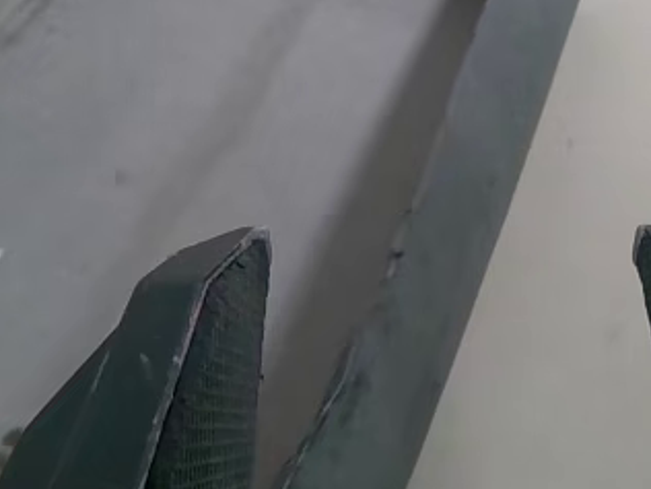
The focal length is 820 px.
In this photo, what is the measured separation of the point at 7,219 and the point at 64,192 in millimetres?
12

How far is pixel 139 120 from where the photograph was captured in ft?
0.571

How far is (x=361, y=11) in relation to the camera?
0.192m

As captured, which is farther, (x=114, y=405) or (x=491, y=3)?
(x=491, y=3)

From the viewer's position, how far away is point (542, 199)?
14.7 cm

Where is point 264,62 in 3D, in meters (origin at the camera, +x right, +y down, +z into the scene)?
(-0.014, -0.042, 0.185)

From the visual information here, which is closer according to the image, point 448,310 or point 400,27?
point 448,310

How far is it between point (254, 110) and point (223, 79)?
0.011 meters

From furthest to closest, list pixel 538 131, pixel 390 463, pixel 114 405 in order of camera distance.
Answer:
1. pixel 538 131
2. pixel 390 463
3. pixel 114 405

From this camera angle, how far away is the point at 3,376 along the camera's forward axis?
0.142 metres

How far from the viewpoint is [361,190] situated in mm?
163

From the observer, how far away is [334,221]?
159 millimetres

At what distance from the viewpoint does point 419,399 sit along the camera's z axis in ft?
0.380

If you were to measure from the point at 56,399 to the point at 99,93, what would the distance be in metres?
0.117

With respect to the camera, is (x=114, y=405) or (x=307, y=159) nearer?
(x=114, y=405)

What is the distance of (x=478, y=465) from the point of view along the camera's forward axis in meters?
0.119

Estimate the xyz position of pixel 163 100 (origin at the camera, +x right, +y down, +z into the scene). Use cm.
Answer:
(-3.5, -3.1, 17.7)

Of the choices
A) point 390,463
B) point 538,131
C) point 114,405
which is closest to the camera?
point 114,405

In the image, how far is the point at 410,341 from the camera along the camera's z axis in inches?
4.59

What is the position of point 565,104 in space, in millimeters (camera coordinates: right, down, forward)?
(48, -28, 159)

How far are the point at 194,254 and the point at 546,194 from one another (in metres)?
0.078

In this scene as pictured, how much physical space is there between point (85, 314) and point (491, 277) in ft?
0.235
